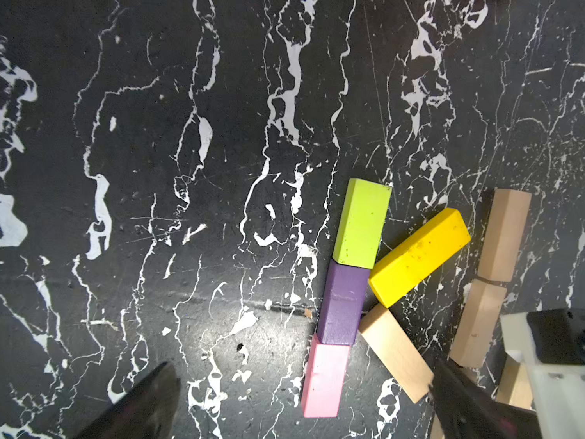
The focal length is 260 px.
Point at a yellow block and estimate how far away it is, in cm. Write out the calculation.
Location: (440, 238)
Endpoints: (374, 292), (462, 220)
Apparent size = sqrt((462 - 374)^2 + (292 - 220)^2) = 114 px
Real size: about 9.2 cm
Distance = focal length * real size / apparent size = 260 * 9.2 / 114 = 21.0 cm
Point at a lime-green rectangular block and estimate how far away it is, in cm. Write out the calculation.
Location: (367, 196)
Endpoints: (351, 265), (371, 182)
Apparent size = sqrt((371 - 351)^2 + (265 - 182)^2) = 85 px
Real size: about 6.0 cm
Distance = focal length * real size / apparent size = 260 * 6.0 / 85 = 18.4 cm
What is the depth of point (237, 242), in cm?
19.2
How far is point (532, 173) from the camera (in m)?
0.241
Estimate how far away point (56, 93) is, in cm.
15.6
